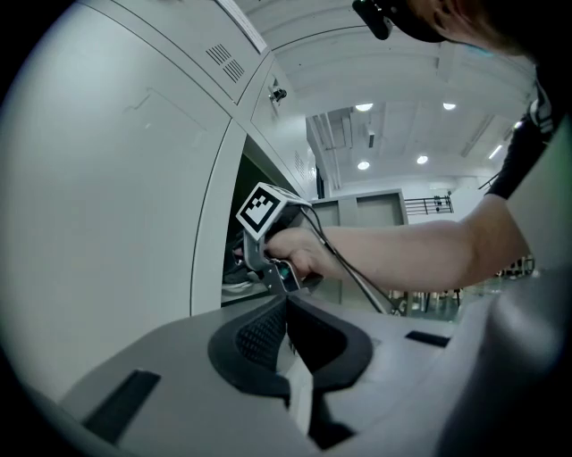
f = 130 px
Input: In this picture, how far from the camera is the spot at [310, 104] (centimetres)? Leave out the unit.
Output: 108.0
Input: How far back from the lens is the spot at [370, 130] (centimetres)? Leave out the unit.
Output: 336.1
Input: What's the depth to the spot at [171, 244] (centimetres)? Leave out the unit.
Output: 7.9
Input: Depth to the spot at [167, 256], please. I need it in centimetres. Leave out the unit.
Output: 7.6
